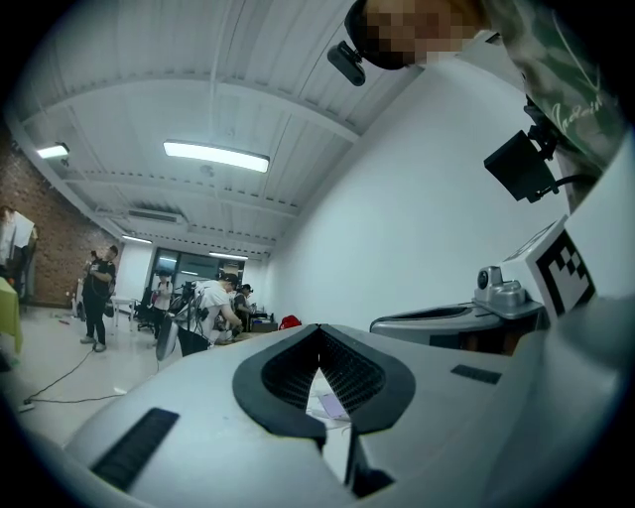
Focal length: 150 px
- Pick the farther one: the spot at pixel (x=391, y=132) or the spot at pixel (x=237, y=338). Reply in plain English.
- Looks like the spot at pixel (x=237, y=338).
- Pick the farther one: the spot at pixel (x=327, y=145) or the spot at pixel (x=201, y=194). Reply in plain English.
- Looks like the spot at pixel (x=201, y=194).
- Pick the farther one: the spot at pixel (x=261, y=227) or the spot at pixel (x=210, y=209). Reply in plain English.
- Looks like the spot at pixel (x=261, y=227).
- Checking: how far is the spot at pixel (x=365, y=117) from my camera right now (m)? Reply in plain English.
- 1.26 metres from the camera.
